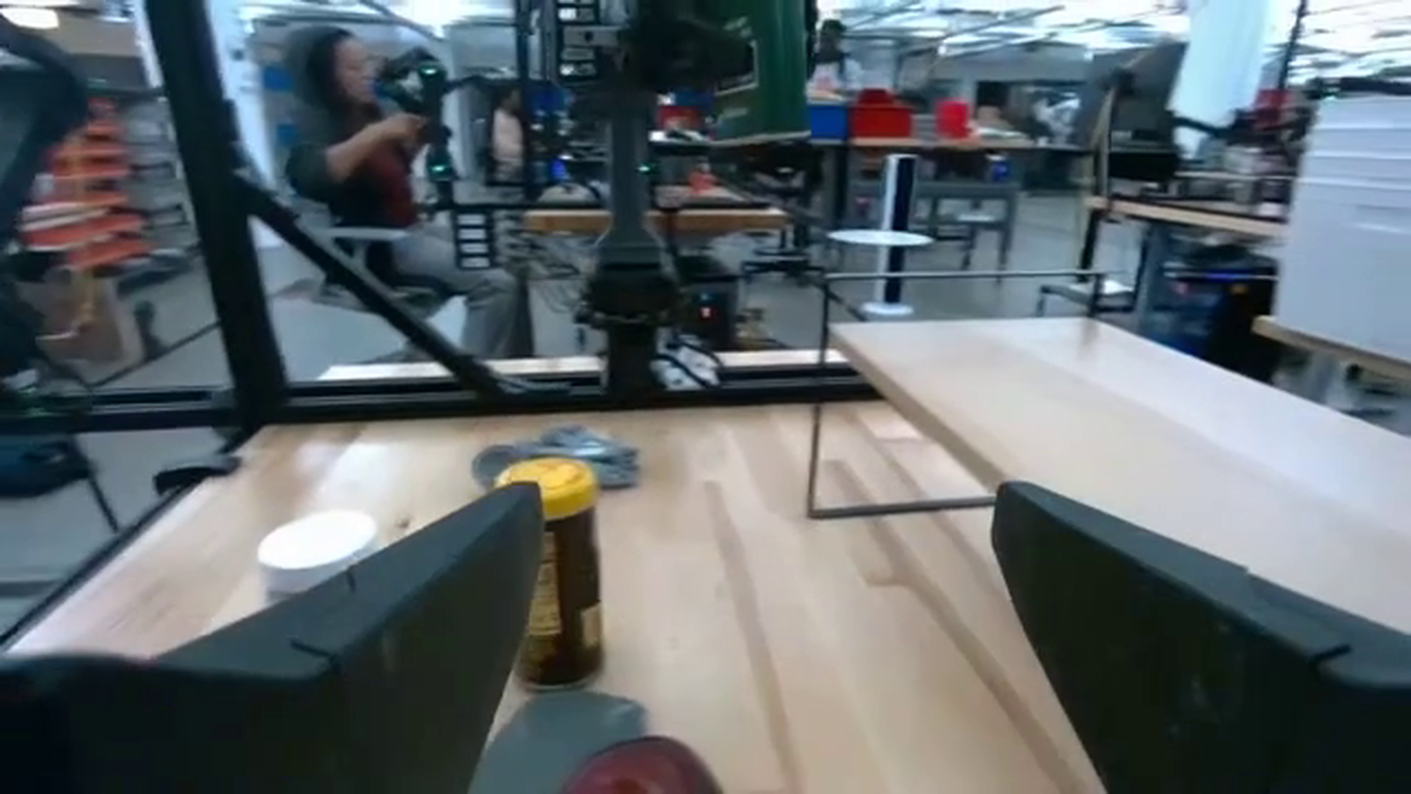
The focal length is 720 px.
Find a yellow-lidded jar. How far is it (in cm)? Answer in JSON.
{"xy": [561, 651], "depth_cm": 35.6}
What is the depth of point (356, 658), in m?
0.06
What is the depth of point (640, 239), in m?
0.66
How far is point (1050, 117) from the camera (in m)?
4.33
